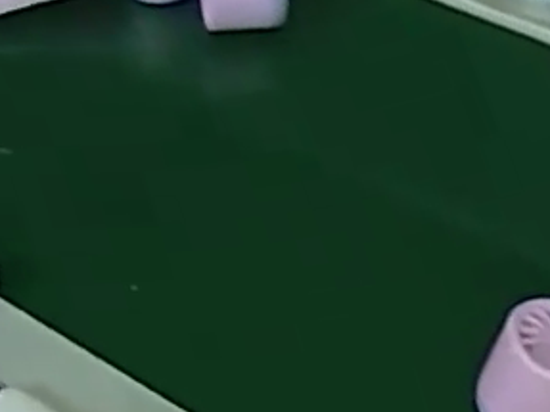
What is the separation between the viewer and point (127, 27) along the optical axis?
0.75 meters

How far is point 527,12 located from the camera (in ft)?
2.51

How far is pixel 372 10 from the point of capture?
0.76m

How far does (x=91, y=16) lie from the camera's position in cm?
73.9

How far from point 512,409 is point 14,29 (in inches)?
16.66

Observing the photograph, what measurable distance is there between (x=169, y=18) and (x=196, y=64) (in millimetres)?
38

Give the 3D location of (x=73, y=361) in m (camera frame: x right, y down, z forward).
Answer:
(-0.102, 0.078, 0.537)

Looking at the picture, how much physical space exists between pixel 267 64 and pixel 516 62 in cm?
17.0

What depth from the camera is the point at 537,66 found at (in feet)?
2.40

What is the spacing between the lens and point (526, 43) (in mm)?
746

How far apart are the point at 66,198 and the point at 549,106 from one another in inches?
14.68

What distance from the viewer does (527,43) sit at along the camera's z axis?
0.74 m

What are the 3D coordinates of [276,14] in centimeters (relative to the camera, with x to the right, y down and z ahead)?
(0.1, -13.1, 73.1)

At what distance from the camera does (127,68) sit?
75.1cm

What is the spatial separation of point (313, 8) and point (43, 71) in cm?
20.4

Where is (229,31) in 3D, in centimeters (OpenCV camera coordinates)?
(-3.2, -12.0, 73.9)

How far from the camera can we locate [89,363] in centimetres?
53.8
